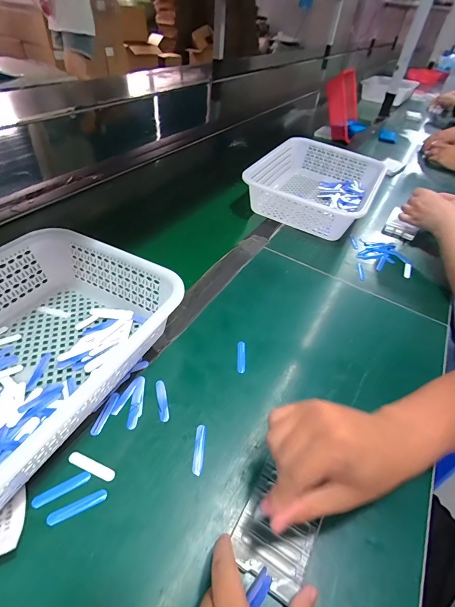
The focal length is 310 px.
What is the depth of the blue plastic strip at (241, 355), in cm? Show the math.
Edge pixels: (241, 341), (241, 374)
Physical size ~ 4.5 cm
Size in the image = 374 - 341 = 33 px
Distance from the camera = focal length * physical size / size in the image = 310 * 4.5 / 33 = 42.3 cm
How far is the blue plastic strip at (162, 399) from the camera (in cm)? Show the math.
Edge pixels: (159, 380), (165, 422)
Physical size ~ 5.1 cm
Size in the image = sqrt((165 - 159)**2 + (422 - 380)**2) = 42 px
Distance from the camera = focal length * physical size / size in the image = 310 * 5.1 / 42 = 37.6 cm
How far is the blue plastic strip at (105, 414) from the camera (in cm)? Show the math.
Edge pixels: (116, 392), (92, 436)
Physical size ~ 5.6 cm
Size in the image = sqrt((116 - 92)**2 + (436 - 392)**2) = 50 px
Distance from the camera = focal length * physical size / size in the image = 310 * 5.6 / 50 = 34.7 cm
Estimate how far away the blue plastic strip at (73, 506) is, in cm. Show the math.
Edge pixels: (46, 522), (107, 493)
Physical size ~ 6.4 cm
Size in the image = sqrt((107 - 46)**2 + (522 - 493)**2) = 68 px
Distance from the camera = focal length * physical size / size in the image = 310 * 6.4 / 68 = 29.2 cm
